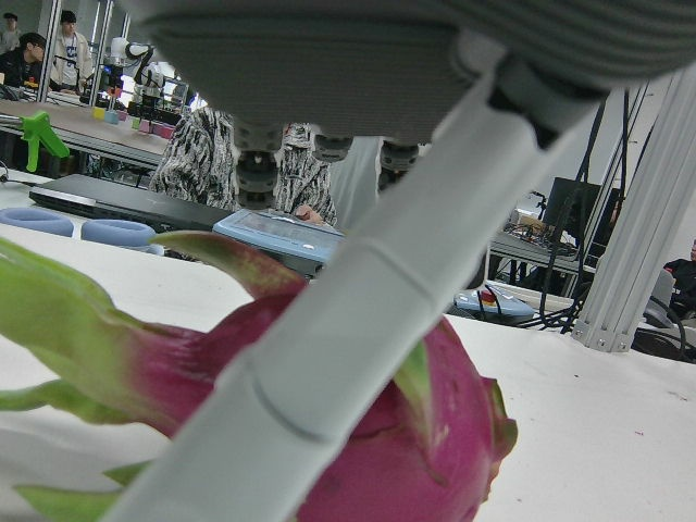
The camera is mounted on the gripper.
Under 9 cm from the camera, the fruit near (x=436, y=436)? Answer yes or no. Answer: no
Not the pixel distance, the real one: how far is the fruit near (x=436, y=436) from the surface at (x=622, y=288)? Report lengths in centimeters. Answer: 54.2
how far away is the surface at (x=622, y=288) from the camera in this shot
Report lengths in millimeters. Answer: 589
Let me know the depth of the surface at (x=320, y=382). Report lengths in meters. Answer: 0.066
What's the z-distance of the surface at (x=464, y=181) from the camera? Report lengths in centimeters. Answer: 6.9
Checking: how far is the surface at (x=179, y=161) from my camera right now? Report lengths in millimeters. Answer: 1473
